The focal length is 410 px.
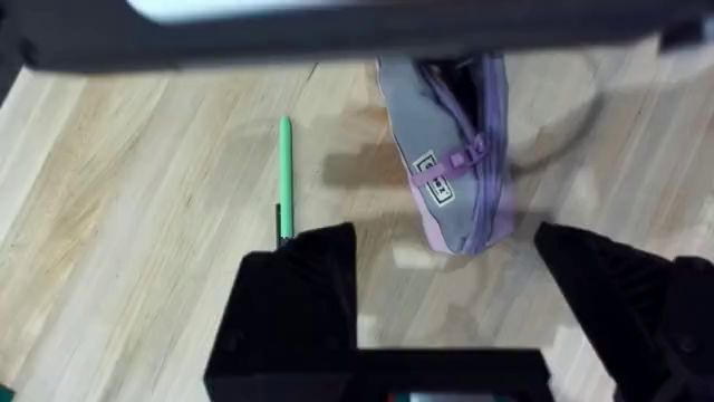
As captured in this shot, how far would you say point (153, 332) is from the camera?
1.246 feet

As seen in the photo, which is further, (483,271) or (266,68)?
(266,68)

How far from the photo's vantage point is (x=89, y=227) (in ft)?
1.335

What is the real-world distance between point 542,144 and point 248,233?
0.270 m

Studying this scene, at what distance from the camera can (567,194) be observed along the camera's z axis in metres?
0.332

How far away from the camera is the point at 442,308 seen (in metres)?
0.337

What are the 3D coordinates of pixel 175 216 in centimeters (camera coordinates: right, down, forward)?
(-17.2, 1.1, 39.2)

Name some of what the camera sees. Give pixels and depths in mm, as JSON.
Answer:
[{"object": "green pen", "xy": [283, 178], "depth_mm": 371}]

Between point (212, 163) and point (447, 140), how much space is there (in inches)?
9.13

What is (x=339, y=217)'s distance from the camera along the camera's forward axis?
363mm

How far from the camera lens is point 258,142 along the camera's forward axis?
1.269 ft

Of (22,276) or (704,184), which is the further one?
(22,276)

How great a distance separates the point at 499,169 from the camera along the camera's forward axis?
0.852 feet

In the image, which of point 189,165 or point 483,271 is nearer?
point 483,271

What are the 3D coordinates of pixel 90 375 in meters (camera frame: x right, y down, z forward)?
(-0.249, 0.162, 0.385)

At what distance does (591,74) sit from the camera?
1.118 feet

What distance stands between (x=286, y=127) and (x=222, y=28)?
11.12 inches

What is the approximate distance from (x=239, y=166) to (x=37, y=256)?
232 millimetres
